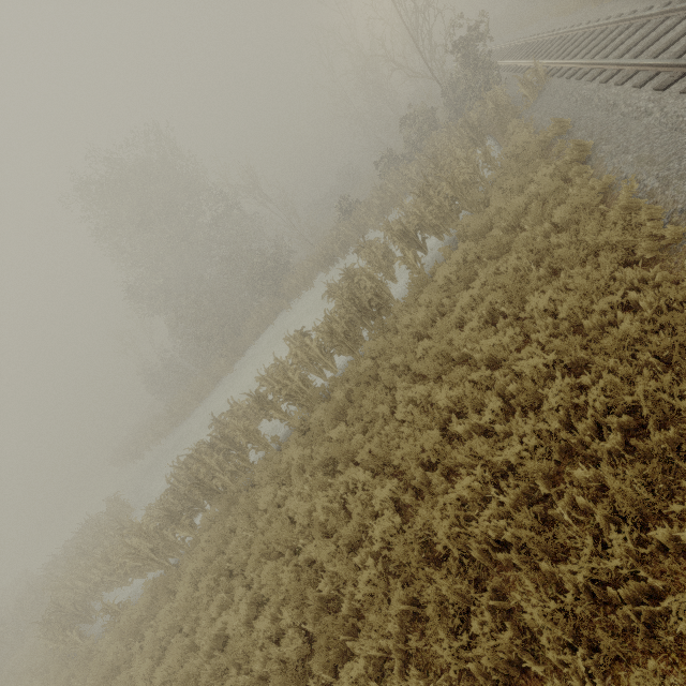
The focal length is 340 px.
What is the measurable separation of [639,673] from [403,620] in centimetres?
288

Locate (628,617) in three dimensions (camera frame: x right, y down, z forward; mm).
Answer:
(2655, 2555, 3188)

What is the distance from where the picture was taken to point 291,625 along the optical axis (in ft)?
19.9

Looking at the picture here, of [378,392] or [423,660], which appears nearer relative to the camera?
[423,660]

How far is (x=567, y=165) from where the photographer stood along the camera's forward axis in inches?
342

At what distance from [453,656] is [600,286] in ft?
19.1

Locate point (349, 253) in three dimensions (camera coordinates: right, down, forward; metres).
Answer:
(0.50, -6.36, 24.38)

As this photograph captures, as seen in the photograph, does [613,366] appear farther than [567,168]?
No

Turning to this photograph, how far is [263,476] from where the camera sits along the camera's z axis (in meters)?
9.98

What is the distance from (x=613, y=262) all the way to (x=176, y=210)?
101 feet

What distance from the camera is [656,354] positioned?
14.5ft

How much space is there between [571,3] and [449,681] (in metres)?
32.1

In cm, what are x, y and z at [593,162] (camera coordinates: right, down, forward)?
(596, -430, 816)

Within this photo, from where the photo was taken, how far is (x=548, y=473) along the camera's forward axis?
464 centimetres

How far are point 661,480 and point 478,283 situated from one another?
229 inches

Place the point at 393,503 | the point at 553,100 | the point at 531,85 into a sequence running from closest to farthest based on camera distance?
1. the point at 393,503
2. the point at 553,100
3. the point at 531,85

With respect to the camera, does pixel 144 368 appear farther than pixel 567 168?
Yes

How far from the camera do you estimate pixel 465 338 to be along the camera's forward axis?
7500 millimetres

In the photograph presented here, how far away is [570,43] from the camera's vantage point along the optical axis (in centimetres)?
1455

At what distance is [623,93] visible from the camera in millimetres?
8586

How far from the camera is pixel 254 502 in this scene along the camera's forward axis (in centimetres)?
963

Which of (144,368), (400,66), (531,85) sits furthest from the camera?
(144,368)
